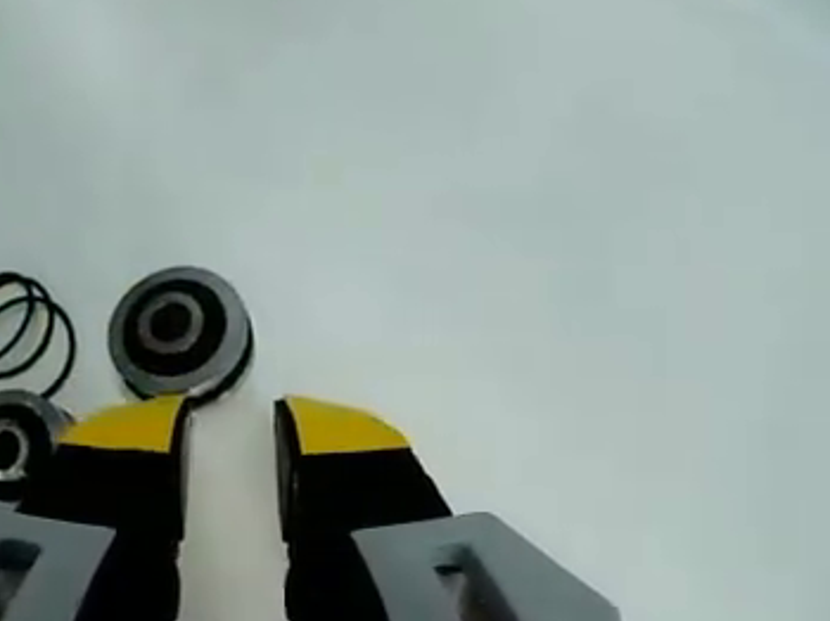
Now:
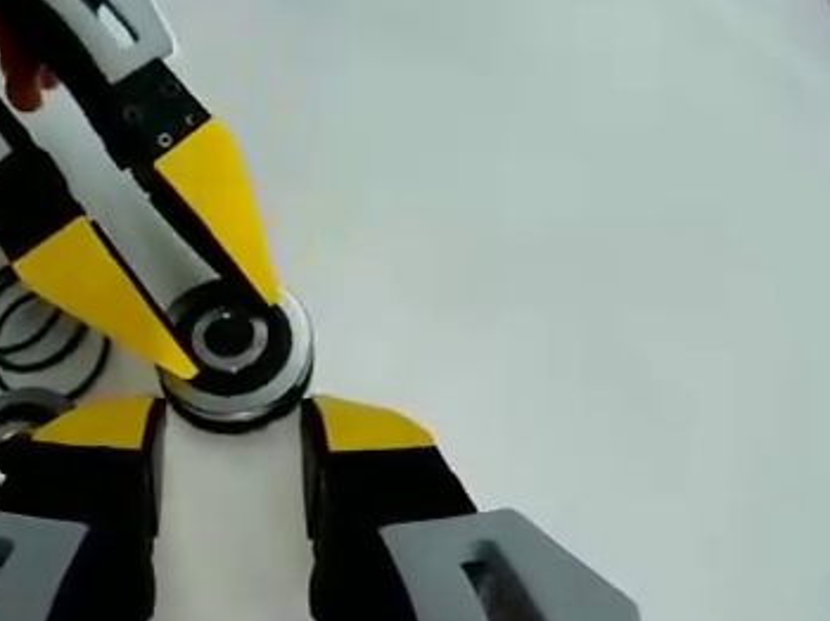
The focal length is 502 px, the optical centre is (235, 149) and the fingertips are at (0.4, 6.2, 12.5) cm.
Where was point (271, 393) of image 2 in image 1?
[213, 371]
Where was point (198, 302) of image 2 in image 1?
[143, 294]
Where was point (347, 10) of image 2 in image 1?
out of view
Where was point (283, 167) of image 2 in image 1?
[224, 151]
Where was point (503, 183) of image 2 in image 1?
[436, 147]
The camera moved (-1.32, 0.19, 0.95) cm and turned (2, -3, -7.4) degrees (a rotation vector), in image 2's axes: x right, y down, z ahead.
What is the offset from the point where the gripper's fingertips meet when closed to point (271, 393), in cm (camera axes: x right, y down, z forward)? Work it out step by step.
In image 1: (213, 371)
Lens distortion: too large to triangulate
Depth by eye: about 11.3 cm
Right of the camera: about 0.9 cm
Down from the camera: about 6.0 cm
Offset = (right, down, depth) - fingertips = (0.9, 6.0, 11.3) - (0.4, 6.2, 12.5) = (0.5, -0.2, -1.2) cm
Between the fingers? yes
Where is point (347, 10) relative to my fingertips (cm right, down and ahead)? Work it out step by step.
In image 1: out of view, so can't triangulate
Depth by eye: about 29.1 cm
Right of the camera: about 6.8 cm
Down from the camera: about -8.4 cm
Offset = (right, down, depth) - fingertips = (6.8, -8.4, 29.1) - (0.4, 6.2, 12.5) = (6.4, -14.6, 16.6) cm
Between the fingers? no
